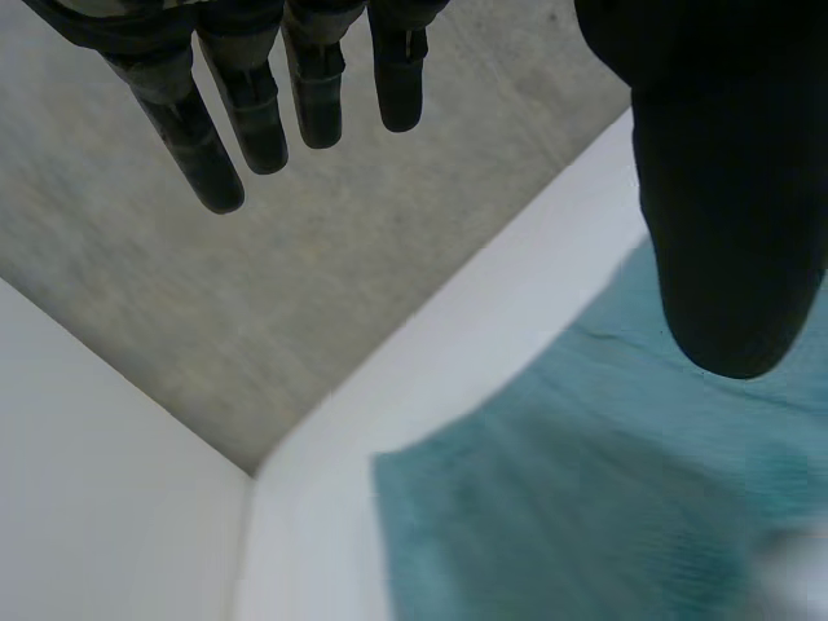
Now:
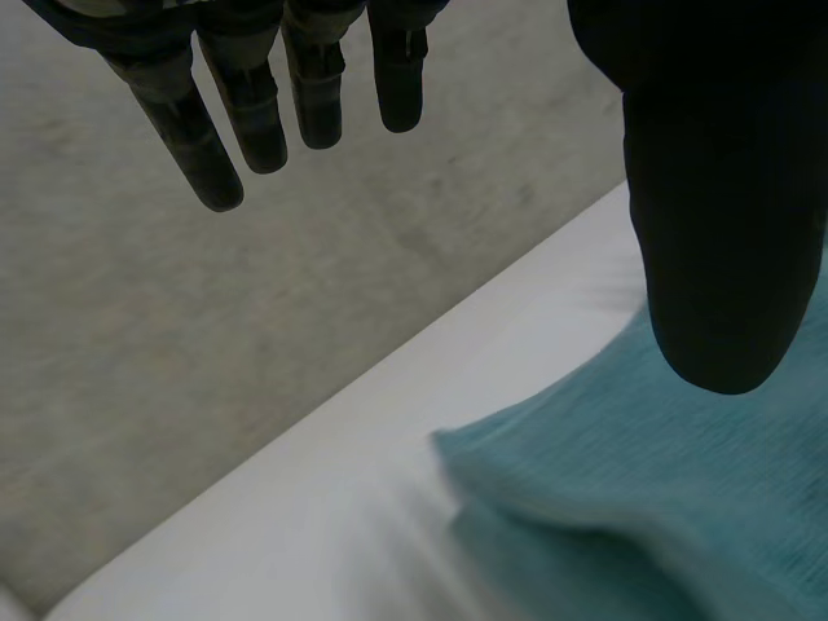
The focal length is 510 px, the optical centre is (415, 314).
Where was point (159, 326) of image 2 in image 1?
[301, 209]
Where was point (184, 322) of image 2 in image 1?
[322, 203]
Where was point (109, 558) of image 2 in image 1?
[295, 423]
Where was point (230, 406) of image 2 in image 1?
[376, 280]
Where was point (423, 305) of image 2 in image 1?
[550, 156]
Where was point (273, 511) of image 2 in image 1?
[446, 358]
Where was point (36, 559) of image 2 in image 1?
[239, 427]
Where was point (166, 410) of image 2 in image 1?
[320, 289]
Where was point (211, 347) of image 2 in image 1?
[350, 224]
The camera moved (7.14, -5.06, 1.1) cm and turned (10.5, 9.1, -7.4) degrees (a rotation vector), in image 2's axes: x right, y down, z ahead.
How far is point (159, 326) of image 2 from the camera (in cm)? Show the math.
Same point in image 1: (301, 209)
Lens distortion: small
Corrected for the turn = (301, 209) rotated by (-10.5, -9.1, 7.4) degrees = (225, 282)
Parallax in x = 225 - 159 = 66 px
Pixels from centre = 225 - 415 = -190 px
Depth = (focal length * move right - pixels from centre * move ahead) / parallax = (510 * 7.14 - (-190) * 1.1) / 66 = (3641.4 - (-209)) / 66 = 3850.4 / 66 = 58.3 cm
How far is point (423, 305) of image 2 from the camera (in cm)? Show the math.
Same point in image 1: (550, 156)
Lens distortion: small
Corrected for the turn = (550, 156) rotated by (-10.5, -9.1, 7.4) degrees = (475, 269)
Parallax in x = 475 - 423 = 52 px
Pixels from centre = 475 - 415 = 60 px
Depth = (focal length * move right - pixels from centre * move ahead) / parallax = (510 * 7.14 - 60 * 1.1) / 52 = (3641.4 - 66) / 52 = 3575.4 / 52 = 68.8 cm
